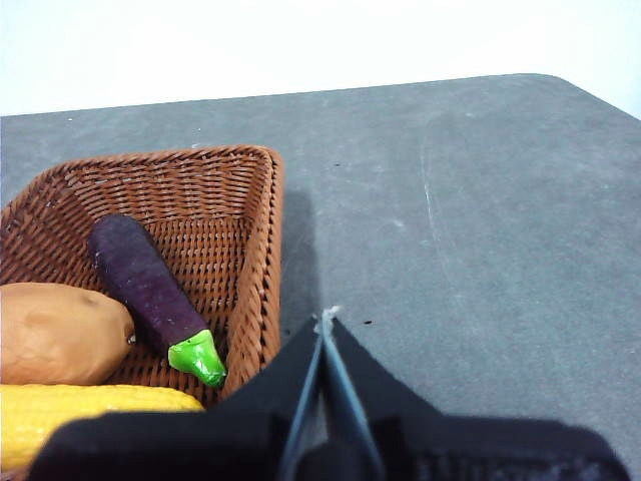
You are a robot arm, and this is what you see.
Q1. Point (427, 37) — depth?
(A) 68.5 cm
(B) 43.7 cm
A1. (A) 68.5 cm

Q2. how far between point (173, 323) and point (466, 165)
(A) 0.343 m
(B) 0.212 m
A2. (A) 0.343 m

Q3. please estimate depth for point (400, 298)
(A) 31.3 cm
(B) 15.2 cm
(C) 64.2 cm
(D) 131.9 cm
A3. (A) 31.3 cm

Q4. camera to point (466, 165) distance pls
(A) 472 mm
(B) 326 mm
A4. (A) 472 mm

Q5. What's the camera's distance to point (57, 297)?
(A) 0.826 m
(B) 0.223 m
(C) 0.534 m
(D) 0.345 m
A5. (B) 0.223 m

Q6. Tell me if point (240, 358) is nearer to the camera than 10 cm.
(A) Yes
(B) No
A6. (B) No

